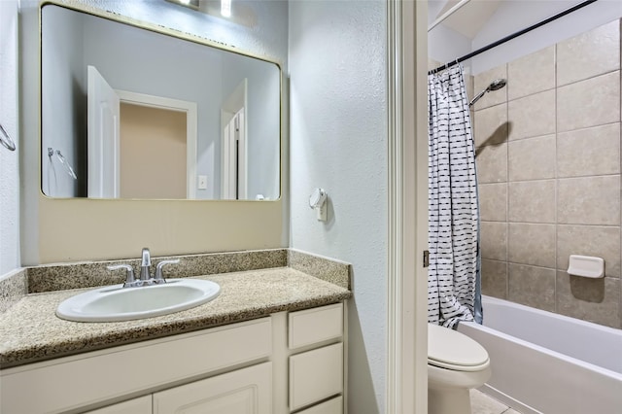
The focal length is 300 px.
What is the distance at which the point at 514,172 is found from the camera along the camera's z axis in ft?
7.31

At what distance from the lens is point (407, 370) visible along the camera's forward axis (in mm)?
938

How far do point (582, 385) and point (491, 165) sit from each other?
155 cm

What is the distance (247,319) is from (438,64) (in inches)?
90.9

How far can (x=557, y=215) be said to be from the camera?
2004 mm

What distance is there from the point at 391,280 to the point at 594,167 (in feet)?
5.90

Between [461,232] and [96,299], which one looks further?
[461,232]

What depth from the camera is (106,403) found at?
745 mm

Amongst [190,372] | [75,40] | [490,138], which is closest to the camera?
[190,372]

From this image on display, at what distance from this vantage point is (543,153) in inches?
81.4

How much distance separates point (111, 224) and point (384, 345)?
3.73 ft

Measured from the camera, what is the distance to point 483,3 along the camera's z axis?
2246mm

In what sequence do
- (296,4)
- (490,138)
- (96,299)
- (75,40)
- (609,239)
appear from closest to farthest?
(96,299)
(75,40)
(296,4)
(609,239)
(490,138)

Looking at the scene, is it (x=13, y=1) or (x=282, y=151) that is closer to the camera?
(x=13, y=1)

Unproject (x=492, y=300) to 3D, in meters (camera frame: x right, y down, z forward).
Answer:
(1.42, 0.73, 2.32)

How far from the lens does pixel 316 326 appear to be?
1.05 meters

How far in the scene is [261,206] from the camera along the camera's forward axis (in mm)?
1516

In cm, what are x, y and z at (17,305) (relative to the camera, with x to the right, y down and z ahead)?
(-92, 31, 93)

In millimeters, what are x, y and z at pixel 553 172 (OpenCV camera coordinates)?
(1654, -235, 2021)

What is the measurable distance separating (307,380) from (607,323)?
6.45 ft

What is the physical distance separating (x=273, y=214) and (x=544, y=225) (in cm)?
190

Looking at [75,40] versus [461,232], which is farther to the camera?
[461,232]

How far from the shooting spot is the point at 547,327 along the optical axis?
1.99 meters
